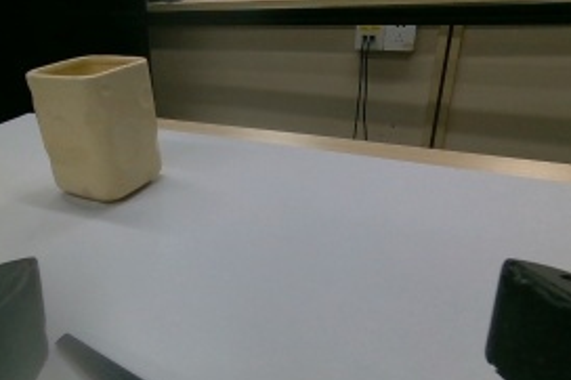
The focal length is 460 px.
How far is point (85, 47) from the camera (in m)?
1.201
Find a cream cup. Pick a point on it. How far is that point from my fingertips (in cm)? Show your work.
Where the fingertips would meet: at (259, 269), depth ≈ 11.2 cm
Cream cup: at (95, 97), depth ≈ 34.7 cm
Forward = object depth - fingertip depth = 34.7 - 11.2 = 23.5 cm
Right of the fingertips ≈ -10.7 cm
Down from the fingertips ≈ -11.7 cm
Straight-line distance = sqrt(forward^2 + right^2 + down^2) = sqrt(23.5^2 + (-10.7)^2 + (-11.7)^2) = 28.3 cm
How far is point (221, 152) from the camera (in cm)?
48.5
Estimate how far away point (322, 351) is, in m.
0.231
